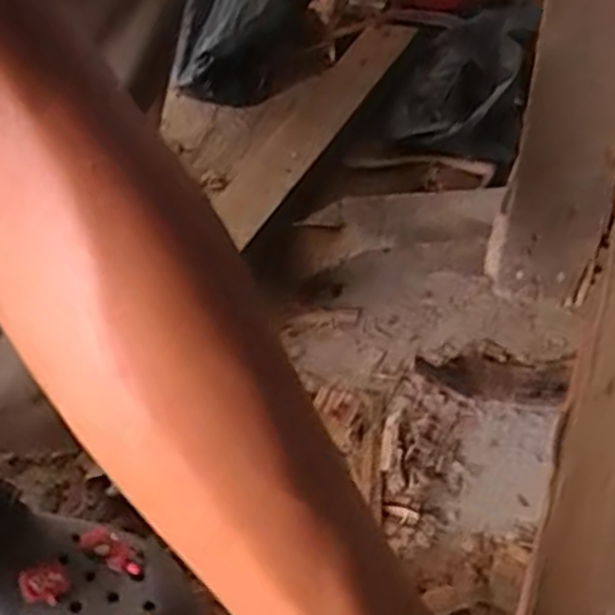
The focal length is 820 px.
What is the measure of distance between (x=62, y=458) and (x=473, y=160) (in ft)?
1.419

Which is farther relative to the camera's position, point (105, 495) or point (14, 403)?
point (105, 495)

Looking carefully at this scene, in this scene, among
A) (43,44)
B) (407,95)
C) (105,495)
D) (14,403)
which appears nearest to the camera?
(43,44)

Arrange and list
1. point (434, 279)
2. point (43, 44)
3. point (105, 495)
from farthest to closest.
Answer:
1. point (434, 279)
2. point (105, 495)
3. point (43, 44)

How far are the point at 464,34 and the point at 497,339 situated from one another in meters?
0.369

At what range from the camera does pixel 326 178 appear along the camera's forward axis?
831 mm

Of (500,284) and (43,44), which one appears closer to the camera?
(43,44)

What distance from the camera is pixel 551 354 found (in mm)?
631

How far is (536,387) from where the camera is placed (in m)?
0.605

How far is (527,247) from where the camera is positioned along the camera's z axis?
1.458 feet

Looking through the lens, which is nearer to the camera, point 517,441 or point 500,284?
point 500,284

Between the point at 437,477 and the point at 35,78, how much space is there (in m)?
0.430

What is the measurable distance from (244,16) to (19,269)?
2.032ft

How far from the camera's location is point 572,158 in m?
0.419

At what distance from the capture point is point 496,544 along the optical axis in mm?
536

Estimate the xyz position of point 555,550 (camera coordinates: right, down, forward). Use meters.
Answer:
(0.101, 0.099, 0.335)

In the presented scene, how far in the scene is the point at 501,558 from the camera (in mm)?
530

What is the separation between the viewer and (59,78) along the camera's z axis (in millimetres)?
216

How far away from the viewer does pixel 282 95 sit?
2.760 ft

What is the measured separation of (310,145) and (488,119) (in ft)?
0.538

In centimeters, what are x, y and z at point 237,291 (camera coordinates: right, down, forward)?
(-2.0, -0.5, 23.8)

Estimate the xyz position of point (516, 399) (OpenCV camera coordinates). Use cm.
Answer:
(15.4, 6.8, 60.4)
